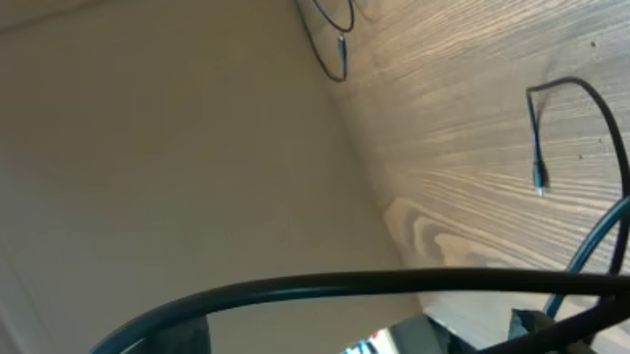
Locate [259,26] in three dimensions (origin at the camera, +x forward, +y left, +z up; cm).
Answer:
(85.1, 8.9, 24.6)

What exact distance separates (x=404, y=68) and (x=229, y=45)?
38.1 centimetres

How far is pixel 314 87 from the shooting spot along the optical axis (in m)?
0.876

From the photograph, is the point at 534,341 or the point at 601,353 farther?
the point at 601,353

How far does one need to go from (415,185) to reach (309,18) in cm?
31.6

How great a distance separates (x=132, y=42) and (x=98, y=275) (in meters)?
0.368

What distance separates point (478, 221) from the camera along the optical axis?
0.559 meters

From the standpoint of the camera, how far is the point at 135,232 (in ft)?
2.822

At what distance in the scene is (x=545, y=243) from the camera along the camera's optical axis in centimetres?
45.0

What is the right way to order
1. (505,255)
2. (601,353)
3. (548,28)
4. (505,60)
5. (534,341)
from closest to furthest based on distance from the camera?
(534,341) < (548,28) < (505,60) < (601,353) < (505,255)

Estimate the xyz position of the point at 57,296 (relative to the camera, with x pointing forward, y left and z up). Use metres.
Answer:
(0.857, 0.395, -0.183)

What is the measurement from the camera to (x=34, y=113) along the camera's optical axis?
81.5 cm

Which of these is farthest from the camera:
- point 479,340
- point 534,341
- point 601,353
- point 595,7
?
point 479,340

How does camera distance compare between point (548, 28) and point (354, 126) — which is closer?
point (548, 28)

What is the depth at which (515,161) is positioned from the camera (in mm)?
438

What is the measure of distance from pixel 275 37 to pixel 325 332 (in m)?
0.509

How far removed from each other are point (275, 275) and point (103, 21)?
486 mm

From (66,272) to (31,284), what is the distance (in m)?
0.052

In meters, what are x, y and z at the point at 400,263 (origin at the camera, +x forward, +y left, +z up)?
(0.939, -0.156, -0.154)

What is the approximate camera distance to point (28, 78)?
807 mm

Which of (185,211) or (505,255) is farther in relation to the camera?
(185,211)

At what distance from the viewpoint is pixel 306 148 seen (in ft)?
2.905

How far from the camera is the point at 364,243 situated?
3.020ft
